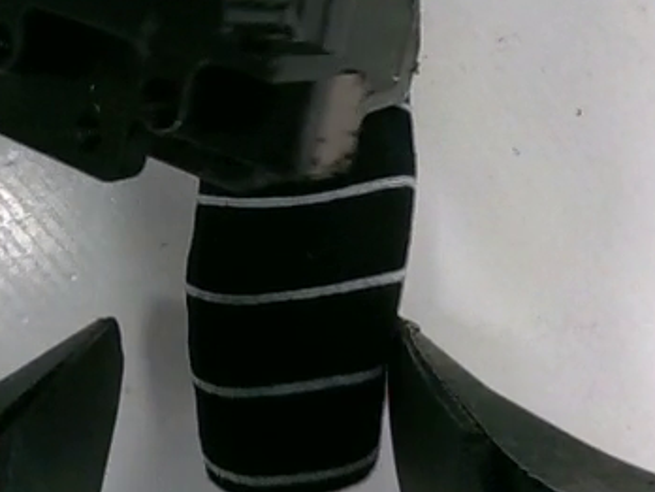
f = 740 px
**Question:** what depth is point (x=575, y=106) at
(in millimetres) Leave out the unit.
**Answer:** 175

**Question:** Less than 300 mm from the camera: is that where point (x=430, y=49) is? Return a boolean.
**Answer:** true

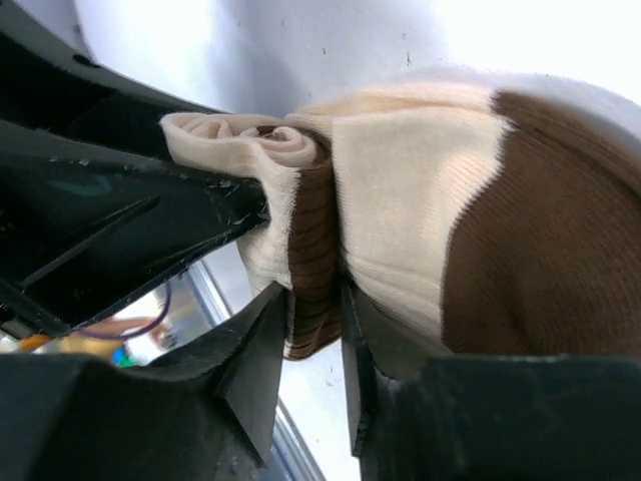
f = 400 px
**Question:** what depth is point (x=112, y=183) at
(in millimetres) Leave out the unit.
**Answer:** 109

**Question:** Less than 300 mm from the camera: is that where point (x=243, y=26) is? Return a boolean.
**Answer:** true

